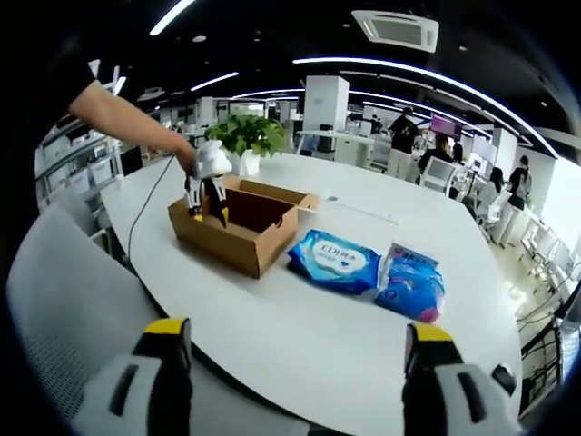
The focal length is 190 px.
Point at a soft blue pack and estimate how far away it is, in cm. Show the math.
Location: (333, 262)
Endpoints: (293, 248), (376, 279)
Apparent size = sqrt((376 - 293)^2 + (279 - 248)^2) = 89 px
Actual size: about 16.8 cm
Distance = focal length * actual size / apparent size = 190 * 16.8 / 89 = 35.9 cm
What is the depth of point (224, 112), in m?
5.290
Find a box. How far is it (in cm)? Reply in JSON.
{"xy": [267, 211], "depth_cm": 45.2}
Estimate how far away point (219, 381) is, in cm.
19.5
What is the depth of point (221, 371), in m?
0.207
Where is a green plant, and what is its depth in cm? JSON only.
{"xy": [257, 133], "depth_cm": 73.5}
